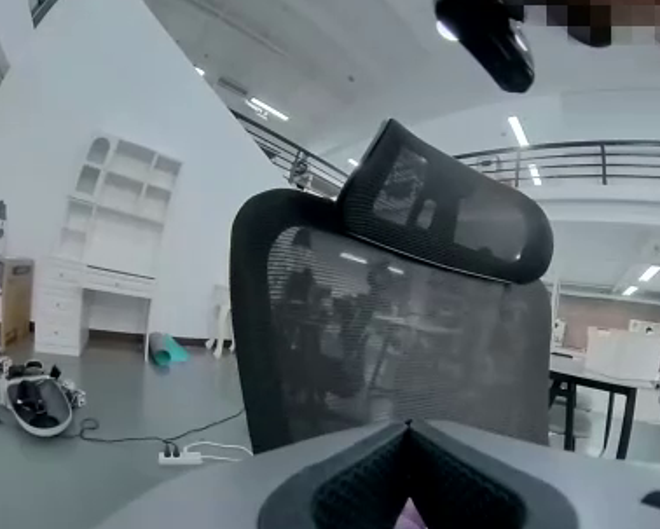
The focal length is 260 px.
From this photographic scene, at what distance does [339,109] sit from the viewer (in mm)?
6758

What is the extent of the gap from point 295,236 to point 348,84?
6.982 m

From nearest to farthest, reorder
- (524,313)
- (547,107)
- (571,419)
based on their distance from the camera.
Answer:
(524,313)
(571,419)
(547,107)

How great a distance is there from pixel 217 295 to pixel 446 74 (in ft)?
17.618

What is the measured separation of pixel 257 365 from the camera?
20.8cm

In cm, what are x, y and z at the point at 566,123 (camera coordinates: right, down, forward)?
(388.3, -271.1, 317.1)

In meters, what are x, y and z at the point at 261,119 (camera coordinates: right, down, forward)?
(-2.102, -4.101, 7.402)

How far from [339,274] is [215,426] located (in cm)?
148.3

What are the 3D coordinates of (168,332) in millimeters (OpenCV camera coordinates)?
(-1689, 645, 2622)

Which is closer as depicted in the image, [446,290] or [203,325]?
[446,290]

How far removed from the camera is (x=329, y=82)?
5883 mm

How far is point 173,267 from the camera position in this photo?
8.676 feet

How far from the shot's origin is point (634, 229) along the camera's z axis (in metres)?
1.739

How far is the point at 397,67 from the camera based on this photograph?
488.7 centimetres

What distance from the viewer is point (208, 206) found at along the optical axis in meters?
2.841

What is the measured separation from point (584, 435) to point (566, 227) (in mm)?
2951

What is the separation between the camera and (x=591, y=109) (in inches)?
102.46

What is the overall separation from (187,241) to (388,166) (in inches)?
114.11

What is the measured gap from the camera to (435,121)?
4.960 meters

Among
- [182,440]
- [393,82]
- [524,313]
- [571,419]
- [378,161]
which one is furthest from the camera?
[393,82]

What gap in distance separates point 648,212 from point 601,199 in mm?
577

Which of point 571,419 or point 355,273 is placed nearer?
point 355,273

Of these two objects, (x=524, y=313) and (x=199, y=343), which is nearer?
(x=524, y=313)
